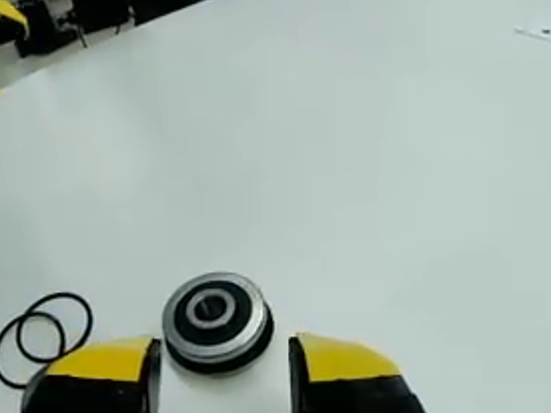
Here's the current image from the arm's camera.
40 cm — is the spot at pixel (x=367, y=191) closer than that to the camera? yep
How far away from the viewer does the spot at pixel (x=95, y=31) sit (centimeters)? approx. 306.4 cm
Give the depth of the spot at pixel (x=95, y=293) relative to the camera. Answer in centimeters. approx. 19.9 cm
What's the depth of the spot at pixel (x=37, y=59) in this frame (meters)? approx. 2.942 m
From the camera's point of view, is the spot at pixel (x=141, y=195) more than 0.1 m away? yep
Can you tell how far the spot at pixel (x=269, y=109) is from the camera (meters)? approx. 0.315 m
